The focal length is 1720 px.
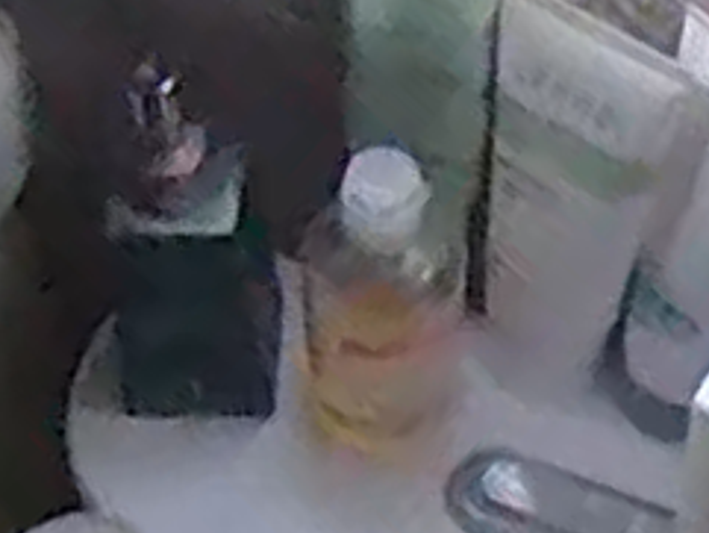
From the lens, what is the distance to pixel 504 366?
646 mm

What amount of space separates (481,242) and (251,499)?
0.129m

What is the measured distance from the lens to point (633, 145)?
56.8 centimetres

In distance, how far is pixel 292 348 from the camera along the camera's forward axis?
25.46 inches

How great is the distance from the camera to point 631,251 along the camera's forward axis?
0.610 meters

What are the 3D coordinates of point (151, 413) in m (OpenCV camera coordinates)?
(-0.076, 0.055, 0.646)

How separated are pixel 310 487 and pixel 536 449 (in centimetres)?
8.6

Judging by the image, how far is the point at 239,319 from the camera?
0.645 m

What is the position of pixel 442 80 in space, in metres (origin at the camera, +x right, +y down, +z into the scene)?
(0.031, -0.065, 0.602)

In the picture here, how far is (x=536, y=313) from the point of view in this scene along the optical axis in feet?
2.099

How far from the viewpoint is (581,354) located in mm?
643

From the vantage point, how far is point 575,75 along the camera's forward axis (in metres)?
0.567

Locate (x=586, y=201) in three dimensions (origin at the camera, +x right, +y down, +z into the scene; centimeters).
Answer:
(8.2, -2.3, 60.8)

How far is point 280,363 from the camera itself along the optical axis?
64.8cm
